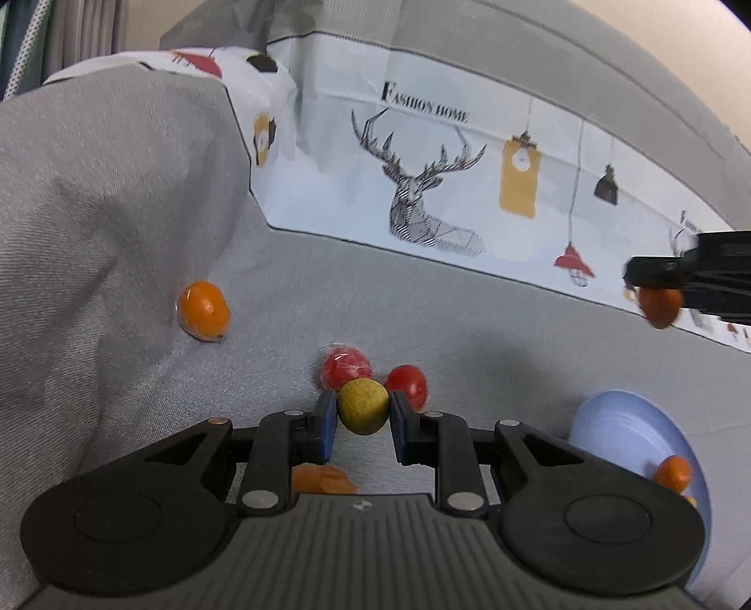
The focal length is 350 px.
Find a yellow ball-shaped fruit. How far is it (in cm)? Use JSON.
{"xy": [364, 399], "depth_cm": 14.3}
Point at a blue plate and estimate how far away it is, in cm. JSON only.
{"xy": [619, 426], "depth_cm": 24.0}
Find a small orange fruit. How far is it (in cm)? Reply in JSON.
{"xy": [202, 306], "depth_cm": 21.9}
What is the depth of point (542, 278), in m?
0.403
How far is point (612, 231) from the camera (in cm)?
45.5
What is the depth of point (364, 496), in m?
0.062
